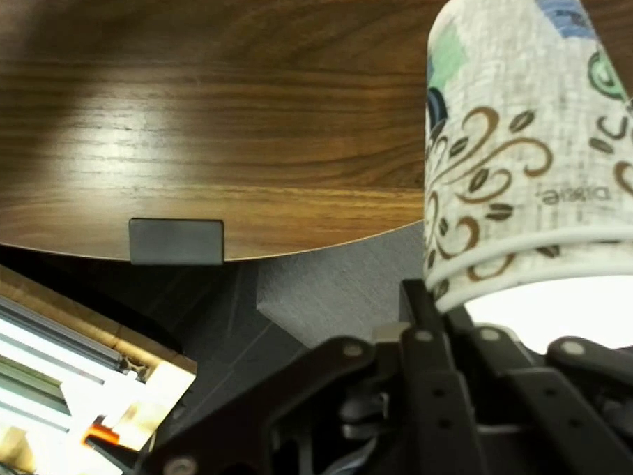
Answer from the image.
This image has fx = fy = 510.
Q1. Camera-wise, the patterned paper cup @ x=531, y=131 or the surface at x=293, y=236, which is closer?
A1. The patterned paper cup @ x=531, y=131

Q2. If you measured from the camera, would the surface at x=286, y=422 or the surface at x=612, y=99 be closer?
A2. The surface at x=286, y=422

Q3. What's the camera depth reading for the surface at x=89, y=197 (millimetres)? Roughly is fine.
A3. About 277 mm

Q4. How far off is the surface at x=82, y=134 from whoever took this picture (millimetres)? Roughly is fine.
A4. About 266 mm

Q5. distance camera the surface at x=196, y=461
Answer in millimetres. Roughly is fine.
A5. About 86 mm

